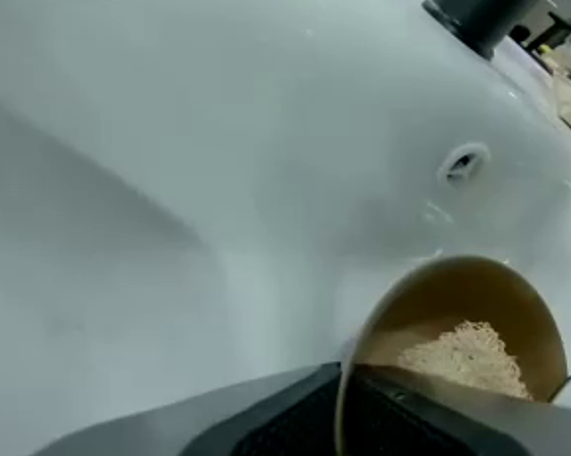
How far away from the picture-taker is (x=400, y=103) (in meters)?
0.101

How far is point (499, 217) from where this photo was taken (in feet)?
0.441

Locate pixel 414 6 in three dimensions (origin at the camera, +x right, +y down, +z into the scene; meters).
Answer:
(0.055, -0.103, 0.109)

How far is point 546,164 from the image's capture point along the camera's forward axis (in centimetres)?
13.4

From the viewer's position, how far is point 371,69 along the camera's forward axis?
9.5cm

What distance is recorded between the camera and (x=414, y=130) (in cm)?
10.6

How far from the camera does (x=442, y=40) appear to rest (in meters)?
0.107

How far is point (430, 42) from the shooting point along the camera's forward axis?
10.5 centimetres

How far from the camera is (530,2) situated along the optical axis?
89 millimetres

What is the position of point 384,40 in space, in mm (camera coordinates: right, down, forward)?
(35, -72, 97)

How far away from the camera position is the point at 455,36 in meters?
0.109

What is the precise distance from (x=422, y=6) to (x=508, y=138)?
0.080 meters

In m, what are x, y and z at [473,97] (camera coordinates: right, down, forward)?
(0.083, -0.061, 0.111)
